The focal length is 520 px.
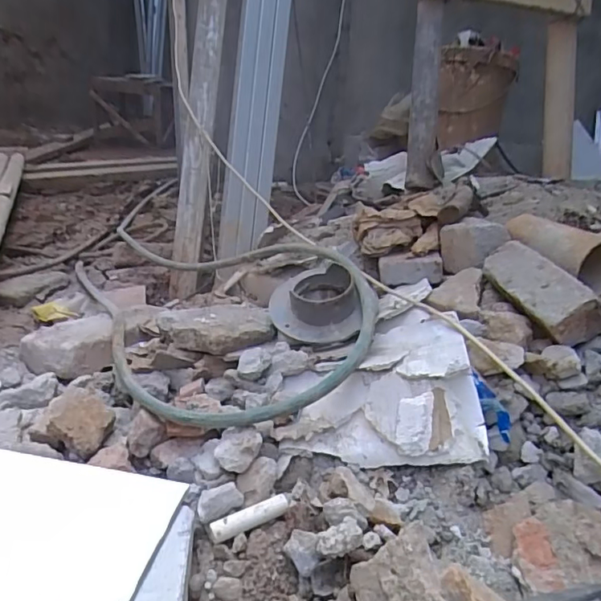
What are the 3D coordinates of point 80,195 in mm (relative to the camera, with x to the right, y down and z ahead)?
(-991, -473, 2367)

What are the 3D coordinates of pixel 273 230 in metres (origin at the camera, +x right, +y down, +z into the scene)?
(-0.063, -0.165, 1.229)

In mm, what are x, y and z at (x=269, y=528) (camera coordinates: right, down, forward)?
(-36, 262, 604)

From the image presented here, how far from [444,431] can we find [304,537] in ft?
0.68

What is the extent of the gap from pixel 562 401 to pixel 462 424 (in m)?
0.15

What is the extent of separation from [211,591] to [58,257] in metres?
1.32

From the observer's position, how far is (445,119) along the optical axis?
166.9cm

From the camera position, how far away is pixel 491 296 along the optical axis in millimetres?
835

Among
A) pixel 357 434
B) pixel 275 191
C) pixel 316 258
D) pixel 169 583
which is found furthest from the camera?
pixel 275 191

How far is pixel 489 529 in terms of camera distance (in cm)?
60.8

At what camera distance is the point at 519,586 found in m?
0.55

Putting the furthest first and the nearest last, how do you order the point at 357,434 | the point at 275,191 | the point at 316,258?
the point at 275,191, the point at 316,258, the point at 357,434

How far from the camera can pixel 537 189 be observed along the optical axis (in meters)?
1.16

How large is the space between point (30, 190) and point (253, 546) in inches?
88.12

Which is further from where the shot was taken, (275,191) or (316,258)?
(275,191)

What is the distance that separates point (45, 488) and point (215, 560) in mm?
218

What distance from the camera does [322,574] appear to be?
1.769 feet

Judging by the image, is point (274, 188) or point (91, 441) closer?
point (91, 441)

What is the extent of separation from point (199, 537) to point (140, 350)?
367mm

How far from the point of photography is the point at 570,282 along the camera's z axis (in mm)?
715

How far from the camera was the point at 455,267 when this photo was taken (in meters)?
0.92

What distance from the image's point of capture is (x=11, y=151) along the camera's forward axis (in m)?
2.36

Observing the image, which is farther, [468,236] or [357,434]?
[468,236]
